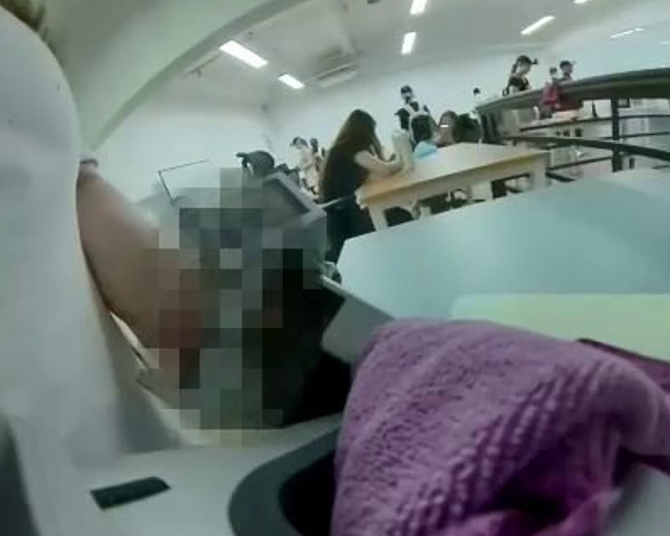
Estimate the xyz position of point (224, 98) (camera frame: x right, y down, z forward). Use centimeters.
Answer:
(-243.1, -348.3, 483.3)

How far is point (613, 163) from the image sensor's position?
144.3cm

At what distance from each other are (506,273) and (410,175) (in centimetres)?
100.6

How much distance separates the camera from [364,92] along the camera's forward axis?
17.840 feet

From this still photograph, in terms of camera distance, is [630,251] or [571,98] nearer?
[630,251]

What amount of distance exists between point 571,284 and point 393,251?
0.286 meters

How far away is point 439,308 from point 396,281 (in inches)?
3.75

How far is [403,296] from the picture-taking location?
312 mm

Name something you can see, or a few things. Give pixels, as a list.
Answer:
- cloth [505, 447]

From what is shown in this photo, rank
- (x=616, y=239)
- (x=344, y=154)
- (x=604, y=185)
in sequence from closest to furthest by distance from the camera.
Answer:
(x=616, y=239), (x=604, y=185), (x=344, y=154)

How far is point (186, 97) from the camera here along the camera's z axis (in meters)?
3.868

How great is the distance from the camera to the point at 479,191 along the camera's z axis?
1.962 m

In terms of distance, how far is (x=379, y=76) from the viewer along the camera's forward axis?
5.191m

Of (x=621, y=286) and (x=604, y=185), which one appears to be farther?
(x=604, y=185)

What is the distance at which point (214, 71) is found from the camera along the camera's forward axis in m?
4.090

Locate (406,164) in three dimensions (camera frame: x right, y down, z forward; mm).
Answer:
(365, -556, 1276)

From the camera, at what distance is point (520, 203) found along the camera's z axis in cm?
41.6

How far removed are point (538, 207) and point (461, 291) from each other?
288 mm
